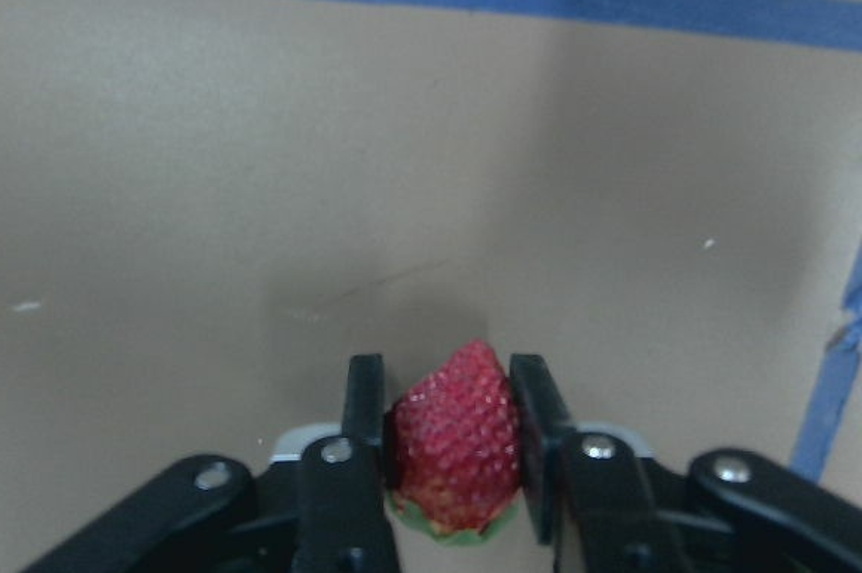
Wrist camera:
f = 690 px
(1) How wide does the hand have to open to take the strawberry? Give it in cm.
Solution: 2.4 centimetres.
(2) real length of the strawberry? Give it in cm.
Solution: 3.3 centimetres.
